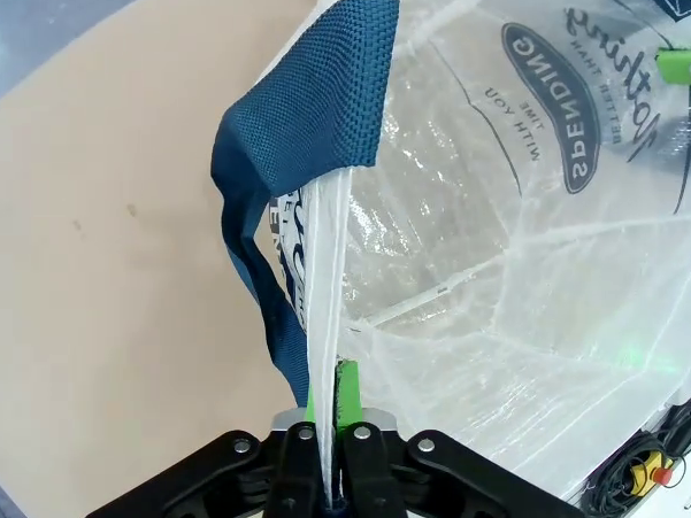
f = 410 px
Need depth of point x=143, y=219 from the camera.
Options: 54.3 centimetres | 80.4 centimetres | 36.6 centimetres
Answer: 36.6 centimetres
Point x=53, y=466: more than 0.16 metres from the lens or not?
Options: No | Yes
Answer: Yes
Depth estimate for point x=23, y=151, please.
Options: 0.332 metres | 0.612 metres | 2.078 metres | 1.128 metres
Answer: 0.332 metres
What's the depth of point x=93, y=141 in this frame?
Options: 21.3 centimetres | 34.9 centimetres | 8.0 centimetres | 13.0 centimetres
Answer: 34.9 centimetres
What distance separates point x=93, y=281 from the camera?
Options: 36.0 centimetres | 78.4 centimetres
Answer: 36.0 centimetres
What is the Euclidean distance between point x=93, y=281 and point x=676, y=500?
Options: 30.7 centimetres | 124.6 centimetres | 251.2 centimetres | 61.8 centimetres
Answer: 124.6 centimetres
